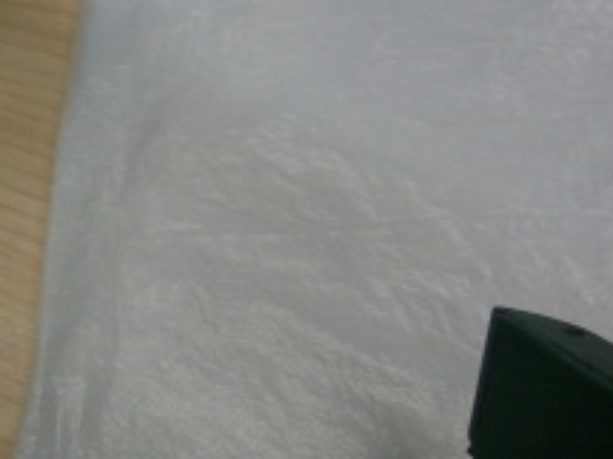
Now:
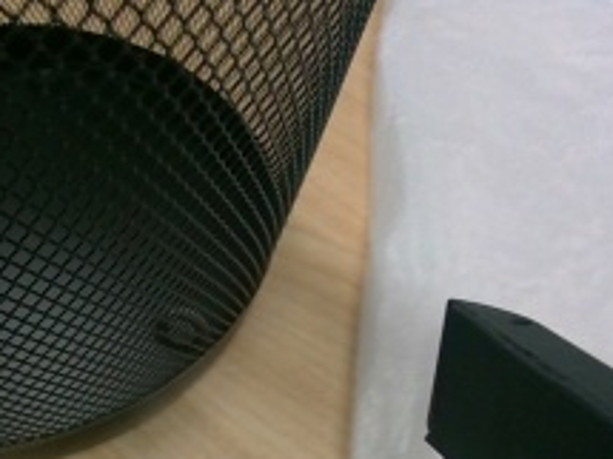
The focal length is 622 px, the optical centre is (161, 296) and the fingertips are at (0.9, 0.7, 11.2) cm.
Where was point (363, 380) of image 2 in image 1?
[70, 100]
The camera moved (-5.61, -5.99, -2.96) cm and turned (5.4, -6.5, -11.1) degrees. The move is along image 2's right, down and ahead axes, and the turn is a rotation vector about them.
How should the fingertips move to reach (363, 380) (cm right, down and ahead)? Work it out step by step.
In image 1: (70, 100)
Lens distortion: small
Without the rotation = (70, 100) rotated by (-5.4, 6.5, 11.1) degrees = (175, 157)
Disparity in y = 157 - 380 = -223 px
Pixels from centre = 157 - 296 = -139 px
Depth = (focal length * move down - pixels from centre * move ahead) / disparity = (622 * (-5.99) - (-139) * (-2.96)) / (-223) = (-3725.78 - 411.44) / (-223) = -4137.22 / (-223) = 18.6 cm
Right of the camera = (x - centre x) * depth / focal length = (363 - 161) * 18.6 / 622 = 6.0 cm
Down from the camera = (y - centre y) * depth / focal length = (380 - 296) * 18.6 / 622 = 2.5 cm
Offset = (right, down, depth) - fingertips = (6.0, 2.5, 18.6) - (0.9, 0.7, 11.2) = (5.1, 1.8, 7.4) cm
Is that point where the fingertips would close? no
